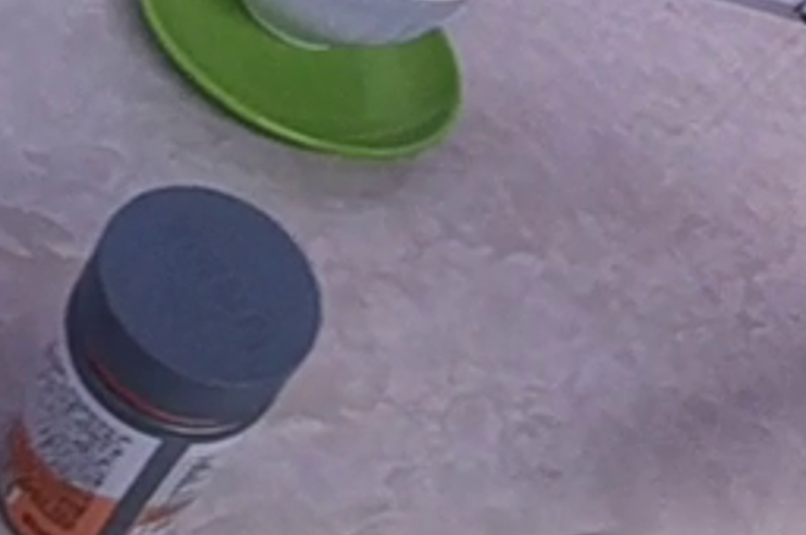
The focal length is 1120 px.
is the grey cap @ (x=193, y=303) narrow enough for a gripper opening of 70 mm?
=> Yes.
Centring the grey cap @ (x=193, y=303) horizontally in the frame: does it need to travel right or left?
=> right
